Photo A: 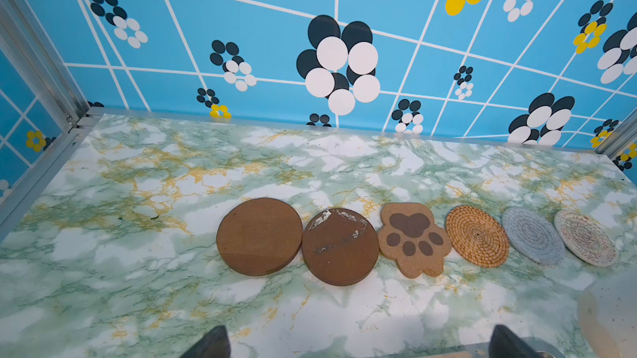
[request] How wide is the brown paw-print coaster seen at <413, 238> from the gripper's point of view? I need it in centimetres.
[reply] 11.3
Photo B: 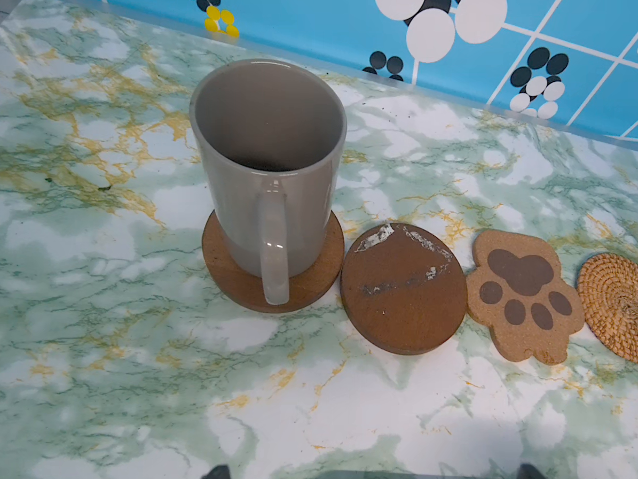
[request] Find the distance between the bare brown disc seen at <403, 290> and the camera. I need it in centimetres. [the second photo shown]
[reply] 29.5
